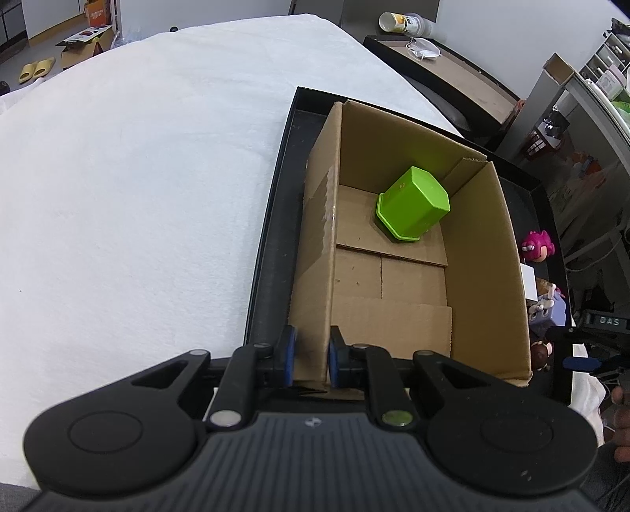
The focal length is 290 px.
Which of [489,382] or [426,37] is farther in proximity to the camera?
[426,37]

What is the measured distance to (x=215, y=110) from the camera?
28.9cm

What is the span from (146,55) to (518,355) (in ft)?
1.903

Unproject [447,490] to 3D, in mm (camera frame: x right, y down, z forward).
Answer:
(24, 40, 36)

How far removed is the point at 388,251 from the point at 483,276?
3.29 inches

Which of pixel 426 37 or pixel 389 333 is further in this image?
pixel 426 37

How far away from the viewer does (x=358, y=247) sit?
0.782ft

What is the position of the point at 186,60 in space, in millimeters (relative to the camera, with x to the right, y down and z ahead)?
(-184, -298, 325)

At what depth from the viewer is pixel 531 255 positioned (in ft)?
0.963

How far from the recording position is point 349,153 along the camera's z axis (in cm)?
22.5

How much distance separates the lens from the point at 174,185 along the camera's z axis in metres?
0.238

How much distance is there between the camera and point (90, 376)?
0.516 ft

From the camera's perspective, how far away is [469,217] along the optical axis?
0.227 m

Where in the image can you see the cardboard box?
[315, 252]

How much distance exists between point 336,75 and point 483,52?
0.622 metres

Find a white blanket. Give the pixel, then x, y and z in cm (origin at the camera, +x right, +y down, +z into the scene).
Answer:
(117, 196), at (-17.7, -6.1, 22.0)

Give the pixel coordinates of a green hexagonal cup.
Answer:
(412,208)

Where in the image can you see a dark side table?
(445,86)

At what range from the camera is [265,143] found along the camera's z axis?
0.281 metres

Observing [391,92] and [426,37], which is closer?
[391,92]

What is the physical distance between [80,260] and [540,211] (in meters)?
0.570

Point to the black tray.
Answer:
(267, 236)
